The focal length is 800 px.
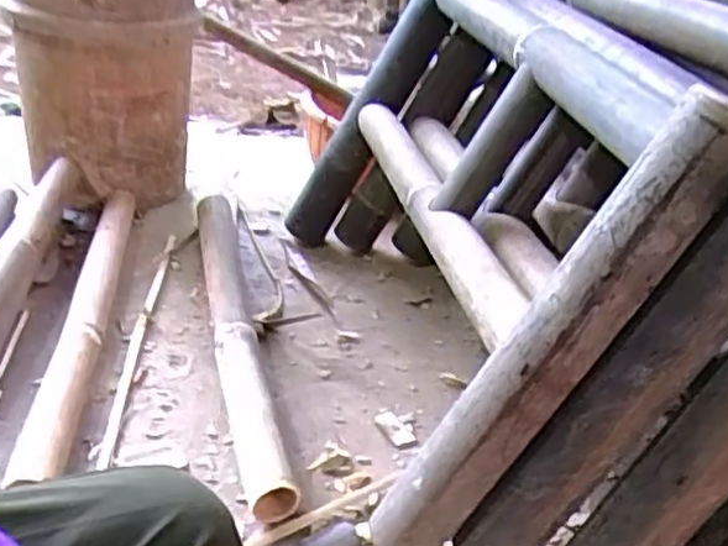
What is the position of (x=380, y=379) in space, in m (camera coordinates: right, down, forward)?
(0.020, 0.134, 1.003)

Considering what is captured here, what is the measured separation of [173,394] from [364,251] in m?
0.43

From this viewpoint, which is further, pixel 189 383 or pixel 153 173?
pixel 153 173

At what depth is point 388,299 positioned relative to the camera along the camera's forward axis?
1149mm

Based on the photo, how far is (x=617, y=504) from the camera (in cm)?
69.3

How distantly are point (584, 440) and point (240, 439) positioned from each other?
377 mm

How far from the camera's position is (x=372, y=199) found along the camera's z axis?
118.8cm

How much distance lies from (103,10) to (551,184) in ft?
2.10

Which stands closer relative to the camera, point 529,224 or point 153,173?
point 529,224

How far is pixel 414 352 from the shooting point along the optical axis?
1.05m

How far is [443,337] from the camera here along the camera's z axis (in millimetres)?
1082

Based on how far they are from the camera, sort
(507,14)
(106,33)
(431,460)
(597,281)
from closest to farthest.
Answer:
1. (597,281)
2. (431,460)
3. (507,14)
4. (106,33)

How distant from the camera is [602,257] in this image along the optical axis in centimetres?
62.8

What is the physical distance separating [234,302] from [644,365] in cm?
54.5

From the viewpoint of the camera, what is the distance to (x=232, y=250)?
114.9cm

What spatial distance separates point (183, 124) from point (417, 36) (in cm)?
43.2

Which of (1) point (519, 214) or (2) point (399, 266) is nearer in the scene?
(1) point (519, 214)

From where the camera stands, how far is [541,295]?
664 mm

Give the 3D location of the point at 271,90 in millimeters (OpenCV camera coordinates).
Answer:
(-261, -513, 2258)

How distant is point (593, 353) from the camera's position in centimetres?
65.9

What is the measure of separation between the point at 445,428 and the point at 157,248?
62.2cm

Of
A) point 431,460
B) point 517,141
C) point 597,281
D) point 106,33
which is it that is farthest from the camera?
point 106,33

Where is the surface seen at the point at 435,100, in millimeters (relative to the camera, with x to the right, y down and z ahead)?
(105, -252, 1164)
